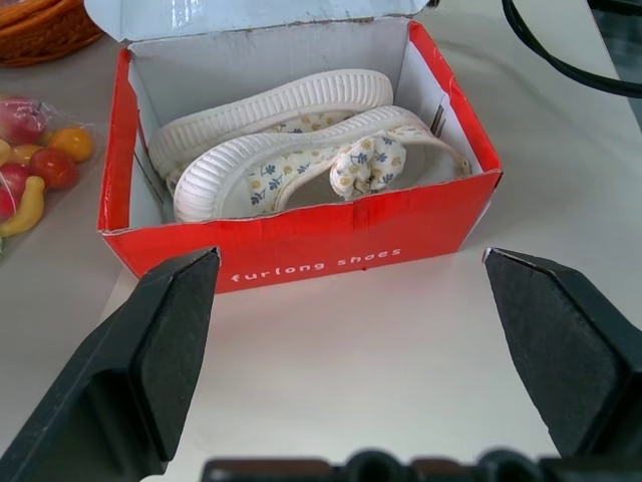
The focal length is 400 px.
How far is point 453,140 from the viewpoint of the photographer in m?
0.239

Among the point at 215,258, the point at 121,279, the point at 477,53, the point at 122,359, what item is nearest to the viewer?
the point at 122,359

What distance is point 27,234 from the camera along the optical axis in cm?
27.0

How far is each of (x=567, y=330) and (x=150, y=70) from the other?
0.918 feet

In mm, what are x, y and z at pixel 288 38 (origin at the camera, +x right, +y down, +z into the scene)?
(-22, -135, 263)

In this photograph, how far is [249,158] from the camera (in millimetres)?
208

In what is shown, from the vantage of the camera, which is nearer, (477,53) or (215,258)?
(215,258)

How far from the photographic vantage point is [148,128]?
26.4 cm

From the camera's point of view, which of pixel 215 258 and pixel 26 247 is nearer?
pixel 215 258

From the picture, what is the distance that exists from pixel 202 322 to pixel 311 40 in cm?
23.6

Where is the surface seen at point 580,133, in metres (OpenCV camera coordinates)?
(0.208, -0.087, 0.314)

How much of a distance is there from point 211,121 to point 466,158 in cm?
15.6

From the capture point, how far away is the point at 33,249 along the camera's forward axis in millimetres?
264

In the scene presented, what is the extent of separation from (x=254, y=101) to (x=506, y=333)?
8.24 inches

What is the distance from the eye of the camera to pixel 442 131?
24.9cm

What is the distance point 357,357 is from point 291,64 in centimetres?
20.1

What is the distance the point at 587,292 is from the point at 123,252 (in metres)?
0.182

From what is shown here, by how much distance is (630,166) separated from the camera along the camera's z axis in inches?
11.66

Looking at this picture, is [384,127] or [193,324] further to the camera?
[384,127]

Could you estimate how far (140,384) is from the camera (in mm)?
60

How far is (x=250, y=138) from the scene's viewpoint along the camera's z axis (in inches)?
8.43

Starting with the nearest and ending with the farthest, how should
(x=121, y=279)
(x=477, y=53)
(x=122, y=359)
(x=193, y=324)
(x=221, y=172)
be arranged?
(x=122, y=359) < (x=193, y=324) < (x=221, y=172) < (x=121, y=279) < (x=477, y=53)

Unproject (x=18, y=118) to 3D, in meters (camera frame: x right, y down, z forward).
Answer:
(-0.214, -0.087, 0.277)
